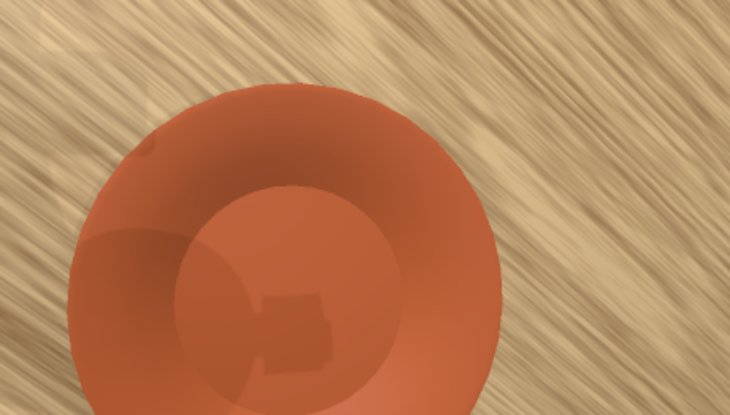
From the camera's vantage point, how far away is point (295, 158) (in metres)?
0.221

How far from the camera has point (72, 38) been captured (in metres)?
0.209

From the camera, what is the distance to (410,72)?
0.245 meters

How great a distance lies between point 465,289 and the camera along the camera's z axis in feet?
0.766

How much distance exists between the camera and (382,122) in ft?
0.728

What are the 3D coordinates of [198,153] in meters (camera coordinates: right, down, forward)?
(-0.057, -0.018, 0.206)

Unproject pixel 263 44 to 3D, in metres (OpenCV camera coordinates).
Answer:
(-0.038, -0.059, 0.228)

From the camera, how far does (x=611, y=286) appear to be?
0.269 meters

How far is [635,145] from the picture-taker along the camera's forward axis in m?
0.273

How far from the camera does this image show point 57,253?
0.671 ft

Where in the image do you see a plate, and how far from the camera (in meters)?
[285, 302], 0.224 meters
